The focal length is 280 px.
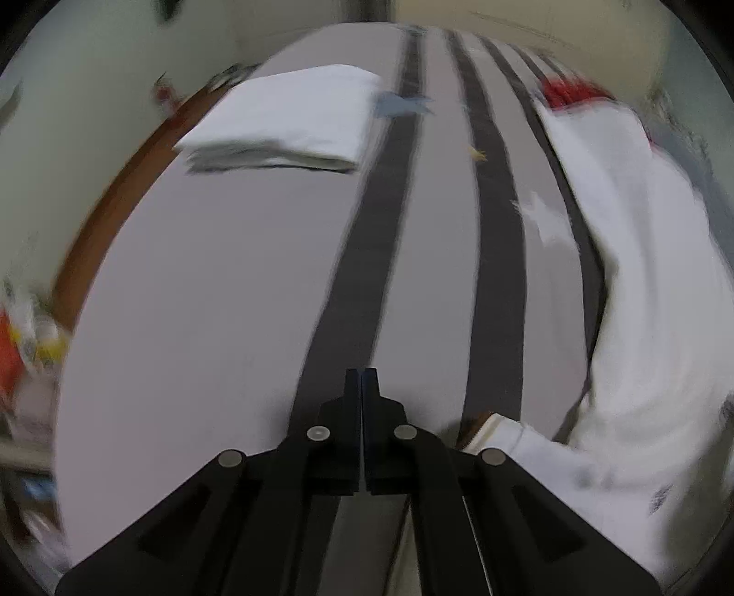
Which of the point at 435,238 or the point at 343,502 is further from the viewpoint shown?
the point at 435,238

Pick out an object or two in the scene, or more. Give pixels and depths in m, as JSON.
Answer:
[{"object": "cuff", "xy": [496, 428], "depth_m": 0.122}, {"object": "grey striped sheet", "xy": [206, 298], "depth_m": 0.184}]

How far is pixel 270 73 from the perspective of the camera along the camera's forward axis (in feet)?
1.22

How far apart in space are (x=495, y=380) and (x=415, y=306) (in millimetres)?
69

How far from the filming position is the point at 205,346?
0.17 meters

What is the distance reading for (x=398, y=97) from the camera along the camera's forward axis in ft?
0.99

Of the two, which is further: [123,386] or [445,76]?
[445,76]

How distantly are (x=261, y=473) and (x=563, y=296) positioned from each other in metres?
0.22

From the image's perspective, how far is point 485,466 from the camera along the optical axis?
0.06 metres

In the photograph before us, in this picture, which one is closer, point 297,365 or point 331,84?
point 297,365

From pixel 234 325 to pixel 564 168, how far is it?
1.203ft

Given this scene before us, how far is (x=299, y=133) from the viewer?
22.6 centimetres

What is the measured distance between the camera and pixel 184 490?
50 millimetres

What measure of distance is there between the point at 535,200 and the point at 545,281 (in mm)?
90

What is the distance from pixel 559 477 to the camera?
0.11m

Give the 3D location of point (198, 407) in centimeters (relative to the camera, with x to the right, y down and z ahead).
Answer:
(-10.8, 7.0, 15.1)

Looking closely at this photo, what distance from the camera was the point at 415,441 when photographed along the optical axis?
74 mm

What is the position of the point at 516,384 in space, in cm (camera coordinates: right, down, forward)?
(9.3, 5.3, 15.4)
